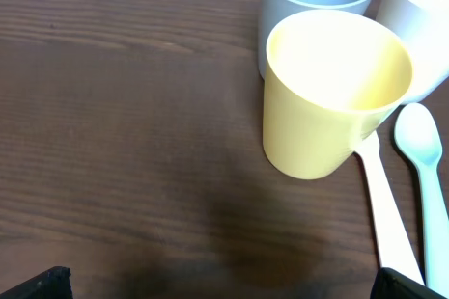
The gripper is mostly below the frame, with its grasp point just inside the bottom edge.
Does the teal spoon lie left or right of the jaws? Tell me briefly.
The teal spoon? right.
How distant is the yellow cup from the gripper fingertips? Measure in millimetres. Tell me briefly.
Roughly 166 mm.
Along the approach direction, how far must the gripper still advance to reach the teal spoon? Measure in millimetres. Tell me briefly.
145 mm from the fingertips.
